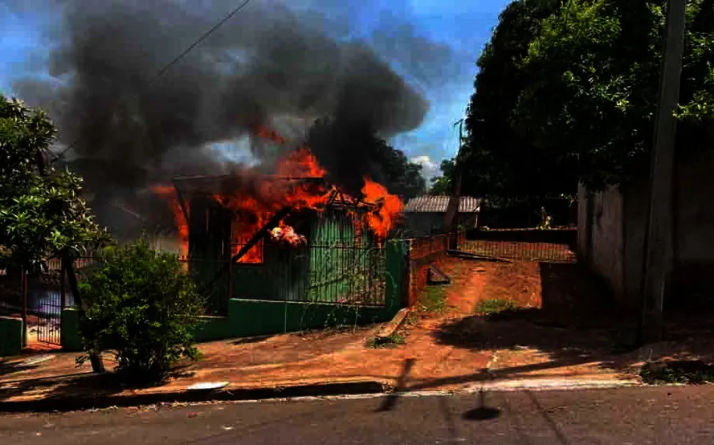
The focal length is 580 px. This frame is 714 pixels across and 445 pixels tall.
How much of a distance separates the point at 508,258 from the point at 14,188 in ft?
38.6

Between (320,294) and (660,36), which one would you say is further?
(320,294)

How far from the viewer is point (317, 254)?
11.4 metres

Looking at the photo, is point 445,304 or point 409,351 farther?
point 445,304

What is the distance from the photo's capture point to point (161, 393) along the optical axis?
21.9ft

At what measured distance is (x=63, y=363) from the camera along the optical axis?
33.3ft

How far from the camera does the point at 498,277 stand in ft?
41.1

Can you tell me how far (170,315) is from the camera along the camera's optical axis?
7.26m

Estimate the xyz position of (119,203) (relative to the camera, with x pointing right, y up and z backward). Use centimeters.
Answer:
(-640, 51, -1554)

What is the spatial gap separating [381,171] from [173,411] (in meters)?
11.2

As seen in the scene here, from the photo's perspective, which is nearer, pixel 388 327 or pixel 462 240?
pixel 388 327

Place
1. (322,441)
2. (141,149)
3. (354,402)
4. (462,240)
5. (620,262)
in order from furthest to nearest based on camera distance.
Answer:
1. (462,240)
2. (141,149)
3. (620,262)
4. (354,402)
5. (322,441)

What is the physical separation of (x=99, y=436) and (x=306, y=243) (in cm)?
676

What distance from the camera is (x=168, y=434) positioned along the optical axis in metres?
5.16

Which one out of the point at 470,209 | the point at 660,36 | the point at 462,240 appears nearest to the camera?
the point at 660,36

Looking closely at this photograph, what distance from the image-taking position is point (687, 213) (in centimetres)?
872

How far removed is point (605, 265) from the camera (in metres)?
11.2

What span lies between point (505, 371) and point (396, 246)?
12.3 feet

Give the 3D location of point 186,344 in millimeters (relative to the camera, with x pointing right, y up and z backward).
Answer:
(-2203, -1575, -7464)

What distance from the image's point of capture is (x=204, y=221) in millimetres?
12672

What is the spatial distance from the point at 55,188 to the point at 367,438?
5.33m

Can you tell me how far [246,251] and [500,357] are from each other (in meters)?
6.20

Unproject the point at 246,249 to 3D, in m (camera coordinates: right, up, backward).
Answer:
(-2.23, -0.55, -11.70)
